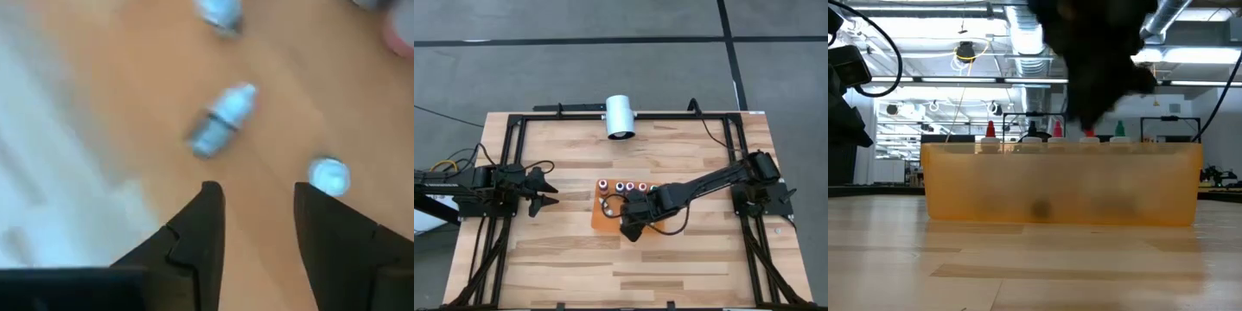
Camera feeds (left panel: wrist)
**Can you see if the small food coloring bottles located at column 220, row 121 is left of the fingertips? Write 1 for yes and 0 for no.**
1

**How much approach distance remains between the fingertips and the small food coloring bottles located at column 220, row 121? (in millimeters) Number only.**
81

